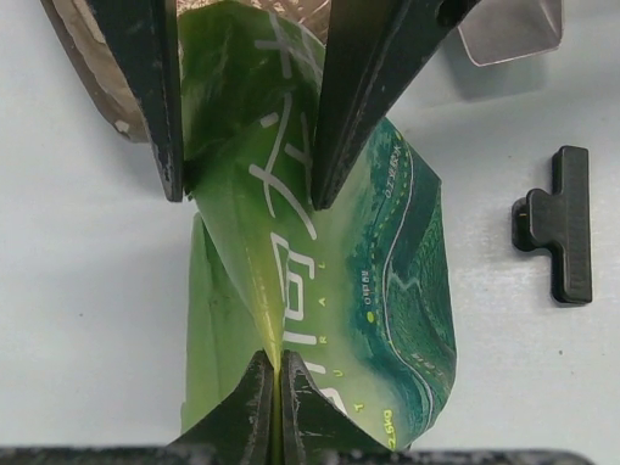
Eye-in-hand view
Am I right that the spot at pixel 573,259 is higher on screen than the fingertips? Yes.
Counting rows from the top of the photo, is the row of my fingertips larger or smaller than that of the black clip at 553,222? The row number is larger for the fingertips.
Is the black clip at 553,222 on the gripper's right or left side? Pretty sure it's right.
